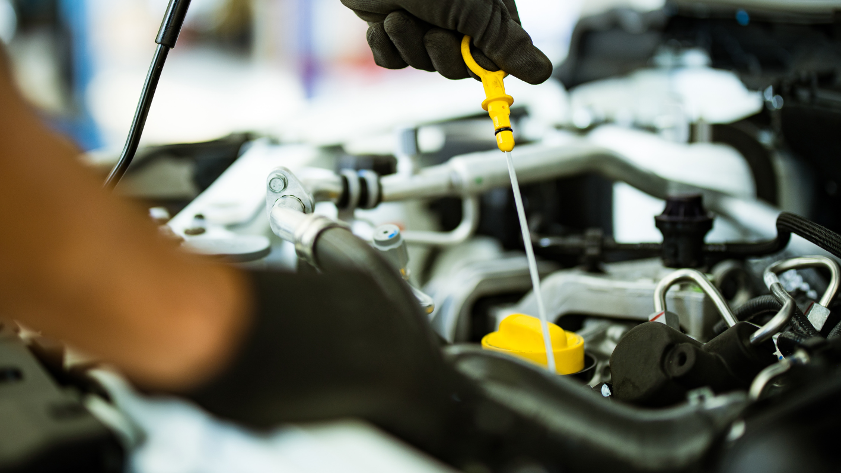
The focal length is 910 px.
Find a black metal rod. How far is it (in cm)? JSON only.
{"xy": [139, 118], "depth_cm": 62.0}
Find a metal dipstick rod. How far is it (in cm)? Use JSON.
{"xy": [506, 144], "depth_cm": 59.1}
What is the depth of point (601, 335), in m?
0.714
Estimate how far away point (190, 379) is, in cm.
40.7
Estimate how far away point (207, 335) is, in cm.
40.8
